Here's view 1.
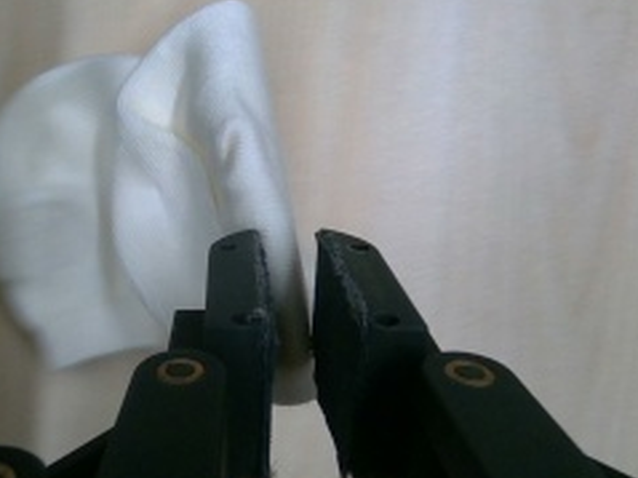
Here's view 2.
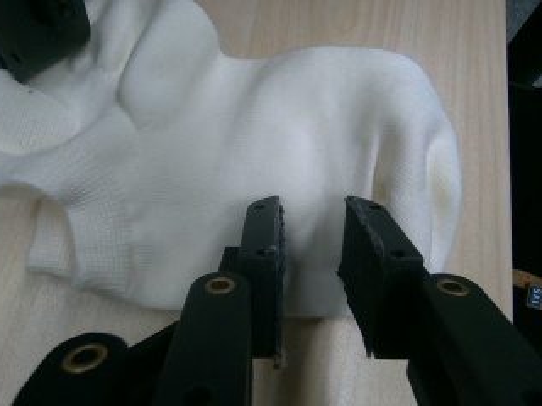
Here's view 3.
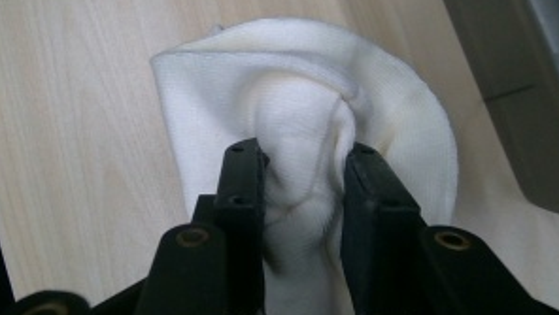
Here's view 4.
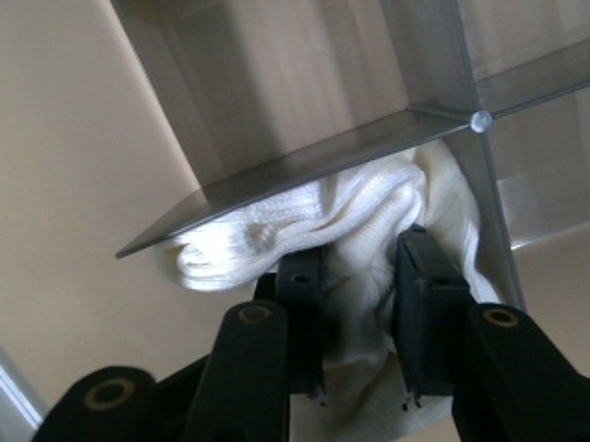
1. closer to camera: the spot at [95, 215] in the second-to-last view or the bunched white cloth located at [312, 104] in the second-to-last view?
The bunched white cloth located at [312, 104] in the second-to-last view.
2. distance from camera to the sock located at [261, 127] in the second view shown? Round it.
0.12 m.
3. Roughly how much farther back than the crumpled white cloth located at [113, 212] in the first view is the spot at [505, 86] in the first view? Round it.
0.03 m.
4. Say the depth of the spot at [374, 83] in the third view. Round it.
0.09 m.
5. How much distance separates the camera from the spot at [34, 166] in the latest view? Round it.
0.13 m.
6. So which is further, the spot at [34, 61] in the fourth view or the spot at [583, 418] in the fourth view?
The spot at [34, 61] in the fourth view.
